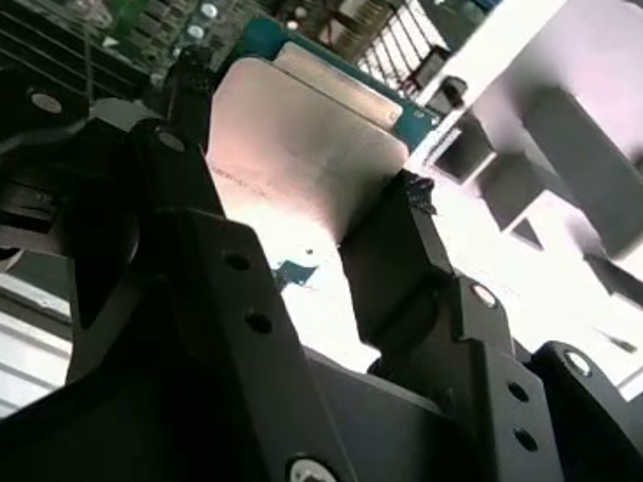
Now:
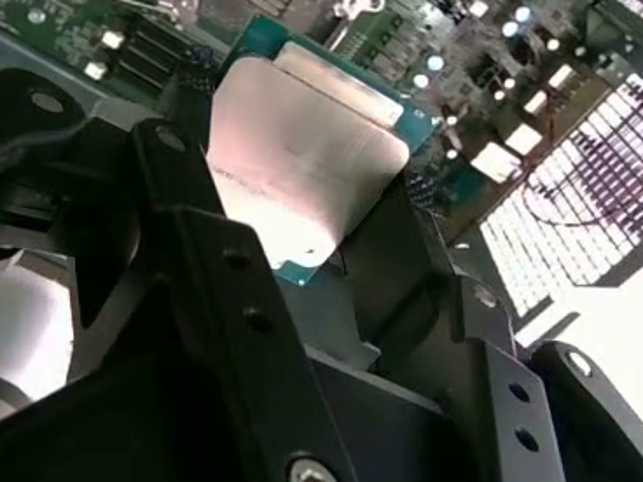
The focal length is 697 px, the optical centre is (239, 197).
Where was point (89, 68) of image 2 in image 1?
out of view
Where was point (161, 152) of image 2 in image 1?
on the gripper
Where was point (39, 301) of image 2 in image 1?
out of view
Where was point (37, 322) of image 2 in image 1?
out of view
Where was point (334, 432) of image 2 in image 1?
on the gripper
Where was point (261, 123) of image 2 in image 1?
moved
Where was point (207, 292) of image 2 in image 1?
on the gripper
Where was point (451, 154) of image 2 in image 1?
hidden
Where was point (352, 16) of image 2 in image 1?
out of view
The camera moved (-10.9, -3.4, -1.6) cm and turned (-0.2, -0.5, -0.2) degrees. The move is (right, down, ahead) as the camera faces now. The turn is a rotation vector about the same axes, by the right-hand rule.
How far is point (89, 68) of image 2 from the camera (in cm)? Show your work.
Match in image 1: out of view, so can't triangulate
Estimated depth ~ 36.3 cm
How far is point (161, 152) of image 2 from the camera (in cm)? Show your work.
Match in image 1: it moves with the camera, so can't triangulate
Estimated depth ~ 10.5 cm
